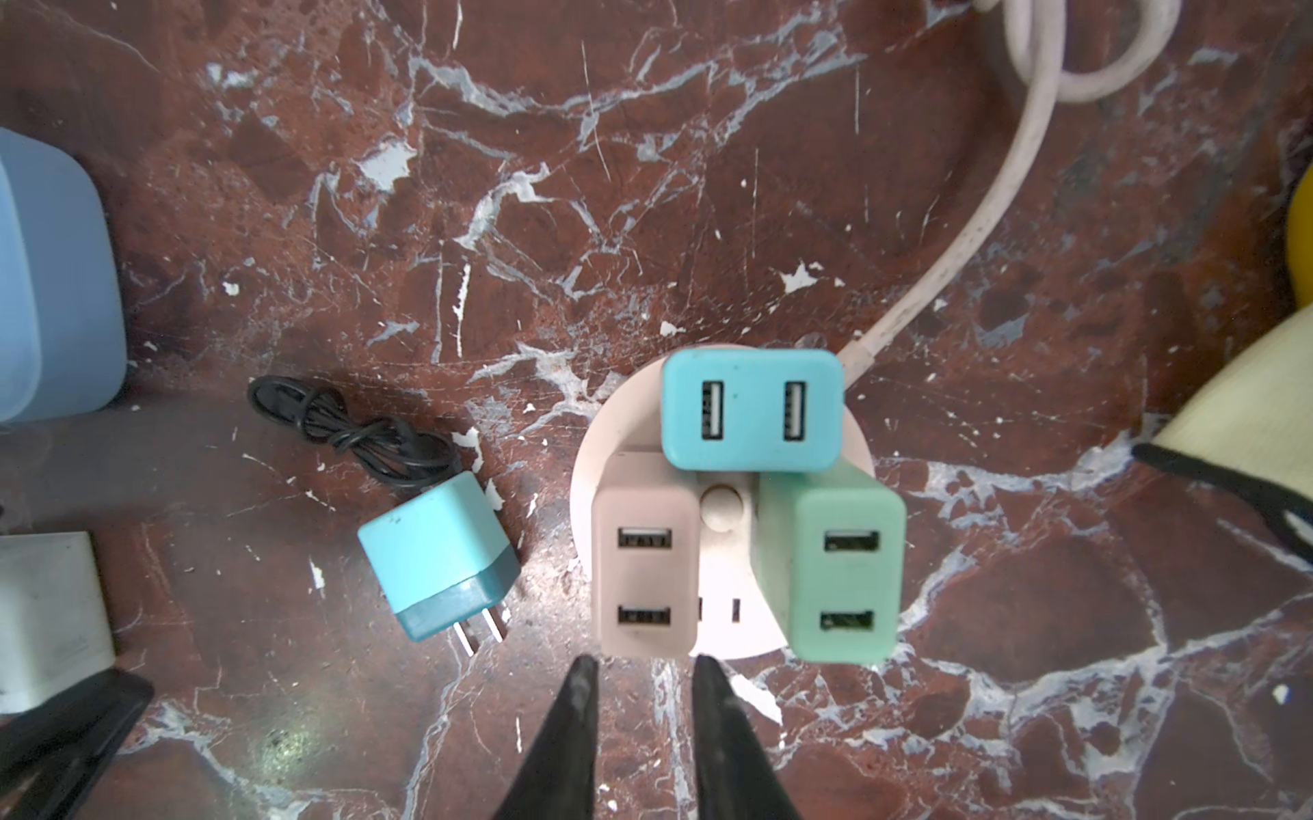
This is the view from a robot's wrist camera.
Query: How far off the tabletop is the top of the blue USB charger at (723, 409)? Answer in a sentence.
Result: It reaches 7.5 centimetres.
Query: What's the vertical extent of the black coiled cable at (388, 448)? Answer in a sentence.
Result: I'd say 2.4 centimetres.
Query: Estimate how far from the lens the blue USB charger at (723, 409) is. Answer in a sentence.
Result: That's 10.4 centimetres.
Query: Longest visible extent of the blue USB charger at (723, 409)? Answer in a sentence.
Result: I'd guess 4.0 centimetres.
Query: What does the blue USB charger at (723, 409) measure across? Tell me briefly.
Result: Roughly 2.5 centimetres.
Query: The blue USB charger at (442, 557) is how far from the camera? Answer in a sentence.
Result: It's about 16.2 centimetres away.
